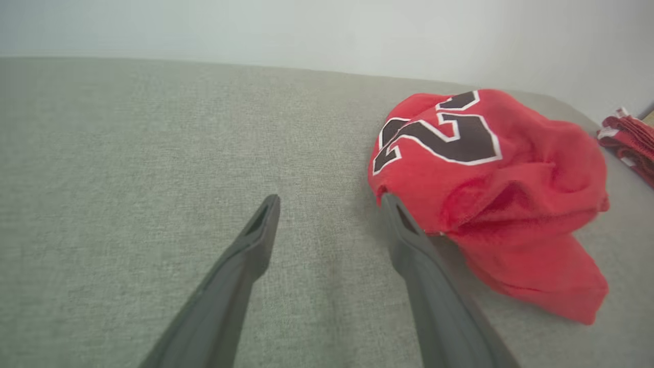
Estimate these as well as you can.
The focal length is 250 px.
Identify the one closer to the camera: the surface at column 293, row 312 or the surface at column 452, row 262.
the surface at column 293, row 312
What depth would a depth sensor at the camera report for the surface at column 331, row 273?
15 centimetres
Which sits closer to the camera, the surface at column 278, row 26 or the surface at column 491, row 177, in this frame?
the surface at column 491, row 177
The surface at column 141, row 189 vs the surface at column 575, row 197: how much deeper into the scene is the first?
5 centimetres
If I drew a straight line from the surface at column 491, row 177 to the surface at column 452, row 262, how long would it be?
7 centimetres
